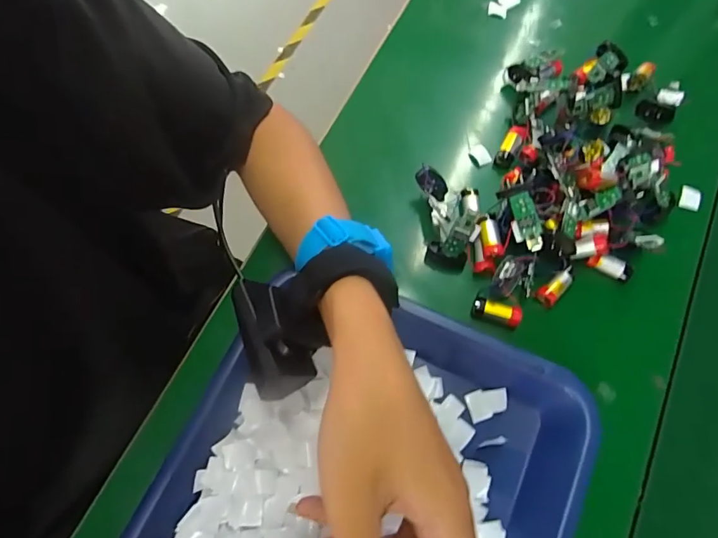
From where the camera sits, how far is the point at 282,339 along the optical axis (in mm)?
254

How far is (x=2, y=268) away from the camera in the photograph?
0.317m

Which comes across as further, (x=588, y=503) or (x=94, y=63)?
(x=588, y=503)

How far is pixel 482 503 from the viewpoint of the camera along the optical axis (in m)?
0.308

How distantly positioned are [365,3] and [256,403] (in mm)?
1687

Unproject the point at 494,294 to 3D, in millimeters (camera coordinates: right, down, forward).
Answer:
(111, 21, 367)

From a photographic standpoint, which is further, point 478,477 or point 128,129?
point 478,477

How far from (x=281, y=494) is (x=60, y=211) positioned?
23.8cm

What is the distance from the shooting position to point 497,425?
32.6 cm

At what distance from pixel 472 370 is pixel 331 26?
1.683 m

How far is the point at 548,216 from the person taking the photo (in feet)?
1.104

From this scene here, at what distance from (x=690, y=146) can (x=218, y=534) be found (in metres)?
0.562

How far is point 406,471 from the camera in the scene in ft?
0.642

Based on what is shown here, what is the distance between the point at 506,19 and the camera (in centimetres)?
45.7

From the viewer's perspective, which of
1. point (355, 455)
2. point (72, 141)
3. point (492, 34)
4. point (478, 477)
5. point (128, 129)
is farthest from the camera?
point (492, 34)

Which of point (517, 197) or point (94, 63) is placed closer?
point (94, 63)

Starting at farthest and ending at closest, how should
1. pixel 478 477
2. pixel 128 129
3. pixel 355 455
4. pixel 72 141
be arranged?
pixel 478 477 > pixel 128 129 > pixel 72 141 > pixel 355 455

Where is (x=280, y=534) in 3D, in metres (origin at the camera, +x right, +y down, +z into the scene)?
(-0.051, 0.176, 0.308)

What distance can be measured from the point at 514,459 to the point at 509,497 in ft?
0.081

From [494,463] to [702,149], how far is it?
1.316ft

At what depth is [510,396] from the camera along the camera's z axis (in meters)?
0.330

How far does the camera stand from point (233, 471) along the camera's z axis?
1.025ft

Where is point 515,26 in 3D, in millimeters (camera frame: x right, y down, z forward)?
(160, -246, 455)
